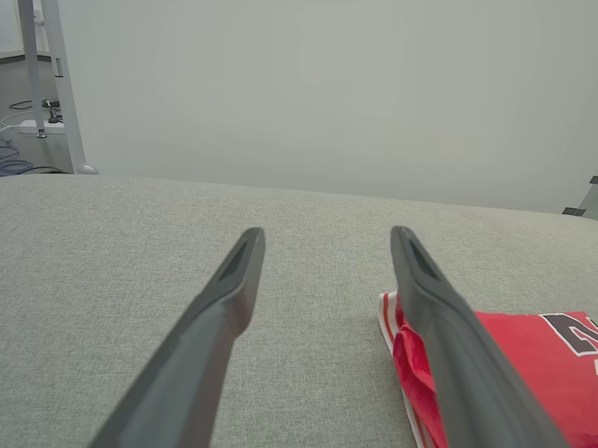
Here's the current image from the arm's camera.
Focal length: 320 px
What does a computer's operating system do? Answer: It manages the computer's hardware and lets other programs run.
Are the camera and the spot at [257, 46] less than 100 cm apart? (yes/no) Answer: Yes
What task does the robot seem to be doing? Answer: It seems to be handling or folding a piece of fabric on a flat surface.
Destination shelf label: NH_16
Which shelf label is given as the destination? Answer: The destination shelf label is NH_16.
Less than 10 cm between the lens and the garment at [552, 378]? (yes/no) Answer: No
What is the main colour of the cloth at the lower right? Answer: The cloth is mainly red.
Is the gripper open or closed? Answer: It is open.
